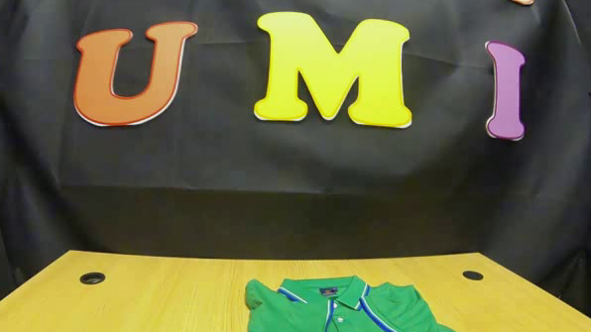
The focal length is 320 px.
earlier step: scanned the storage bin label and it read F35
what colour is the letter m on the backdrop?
the letter m is yellow.
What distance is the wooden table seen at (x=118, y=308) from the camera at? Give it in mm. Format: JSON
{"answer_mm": 395}
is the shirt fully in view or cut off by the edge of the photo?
it's cut off by the bottom edge of the photo.
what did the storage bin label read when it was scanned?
the storage bin label read F35.
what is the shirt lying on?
on the wooden table
